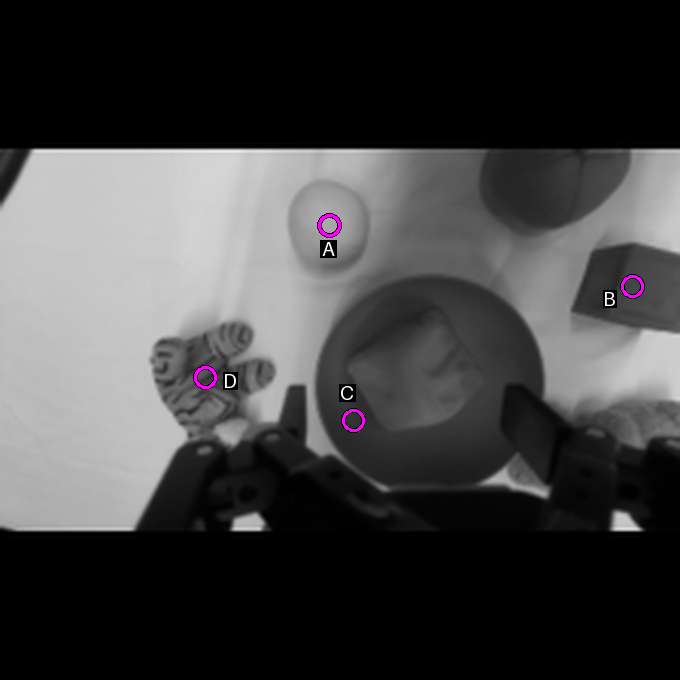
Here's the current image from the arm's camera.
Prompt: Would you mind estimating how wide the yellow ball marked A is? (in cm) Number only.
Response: 6.1

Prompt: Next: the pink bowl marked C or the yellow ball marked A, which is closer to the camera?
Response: yellow ball

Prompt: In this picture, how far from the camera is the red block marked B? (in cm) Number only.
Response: 28.0

